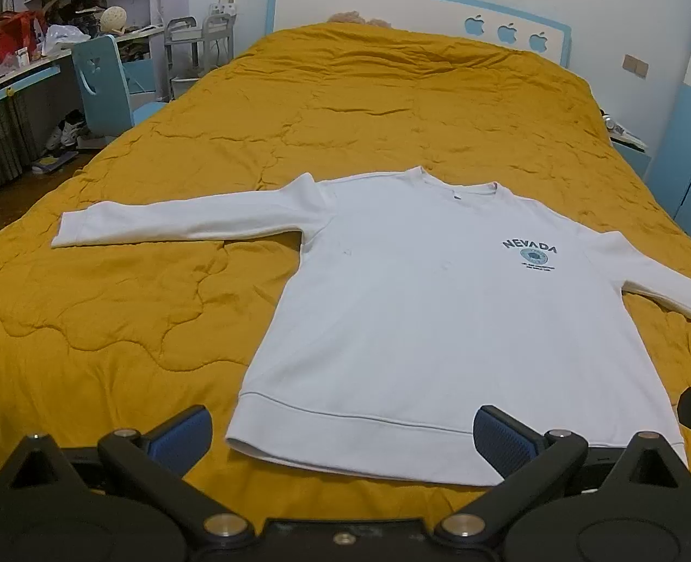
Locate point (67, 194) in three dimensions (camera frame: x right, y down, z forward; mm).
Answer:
(-523, -175, 628)

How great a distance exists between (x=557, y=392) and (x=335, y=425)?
0.233 m

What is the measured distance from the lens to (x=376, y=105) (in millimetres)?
1168

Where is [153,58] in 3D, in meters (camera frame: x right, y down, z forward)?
(-0.893, -1.064, 1.555)

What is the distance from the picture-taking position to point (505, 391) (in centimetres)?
37.1

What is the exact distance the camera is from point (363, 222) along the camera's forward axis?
2.037 feet

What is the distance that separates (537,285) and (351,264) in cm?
26.2

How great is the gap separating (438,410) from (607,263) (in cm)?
44.9

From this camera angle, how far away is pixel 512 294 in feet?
1.667

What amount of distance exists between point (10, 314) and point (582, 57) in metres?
2.387

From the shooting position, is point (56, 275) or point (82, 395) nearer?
point (82, 395)

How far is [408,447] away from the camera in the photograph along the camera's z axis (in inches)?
12.44

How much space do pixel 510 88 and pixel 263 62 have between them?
3.217ft

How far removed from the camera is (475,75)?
1471mm

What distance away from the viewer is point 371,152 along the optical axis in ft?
2.791

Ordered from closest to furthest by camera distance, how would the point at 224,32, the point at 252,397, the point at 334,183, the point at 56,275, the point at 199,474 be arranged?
1. the point at 199,474
2. the point at 252,397
3. the point at 56,275
4. the point at 334,183
5. the point at 224,32

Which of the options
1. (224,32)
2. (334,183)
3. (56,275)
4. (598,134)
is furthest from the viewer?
(224,32)

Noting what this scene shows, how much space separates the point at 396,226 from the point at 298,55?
116.7 centimetres

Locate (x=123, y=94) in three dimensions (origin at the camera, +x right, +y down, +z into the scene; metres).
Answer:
(-0.705, -0.611, 1.067)

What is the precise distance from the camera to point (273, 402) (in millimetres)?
333

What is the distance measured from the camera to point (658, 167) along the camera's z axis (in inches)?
71.24

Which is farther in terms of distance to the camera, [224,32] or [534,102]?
[224,32]

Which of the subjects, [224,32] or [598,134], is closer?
[598,134]
